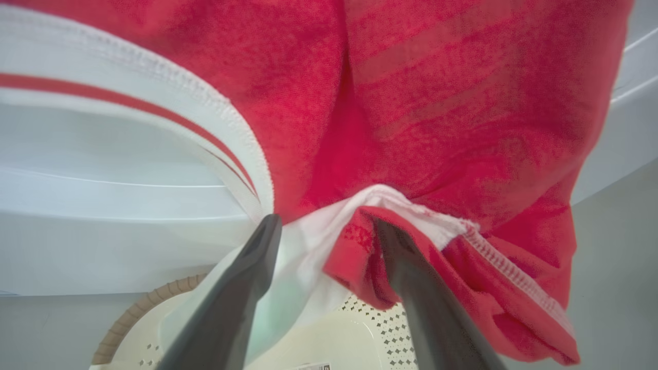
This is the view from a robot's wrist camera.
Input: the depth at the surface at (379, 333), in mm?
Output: Estimated at 308 millimeters.
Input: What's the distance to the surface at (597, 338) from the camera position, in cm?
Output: About 46.9 centimeters from the camera.
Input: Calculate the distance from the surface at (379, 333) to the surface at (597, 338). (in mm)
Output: Just about 516 millimeters.
